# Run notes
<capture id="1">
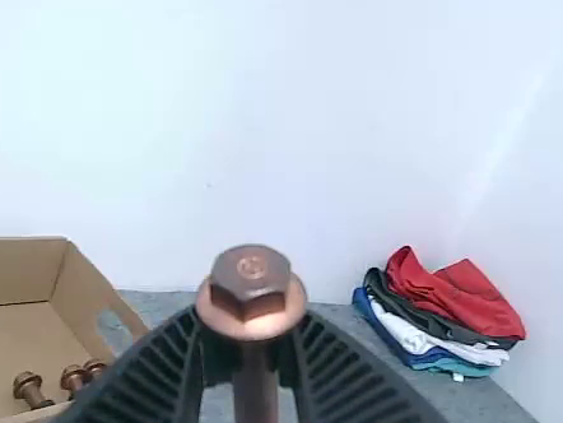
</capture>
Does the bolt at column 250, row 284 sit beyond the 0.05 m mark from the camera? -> Yes
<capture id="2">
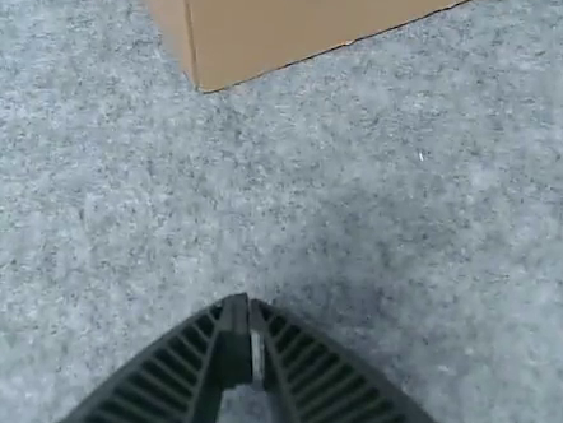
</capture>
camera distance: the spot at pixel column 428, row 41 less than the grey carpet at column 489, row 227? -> No
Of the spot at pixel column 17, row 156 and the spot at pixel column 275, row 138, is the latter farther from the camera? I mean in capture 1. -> Yes
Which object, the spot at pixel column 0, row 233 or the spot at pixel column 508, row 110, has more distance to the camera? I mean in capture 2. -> The spot at pixel column 508, row 110
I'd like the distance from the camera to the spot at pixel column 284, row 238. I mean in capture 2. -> 0.195 m
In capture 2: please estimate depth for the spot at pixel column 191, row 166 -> 0.207 m
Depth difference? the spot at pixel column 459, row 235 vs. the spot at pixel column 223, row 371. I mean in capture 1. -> 0.740 m
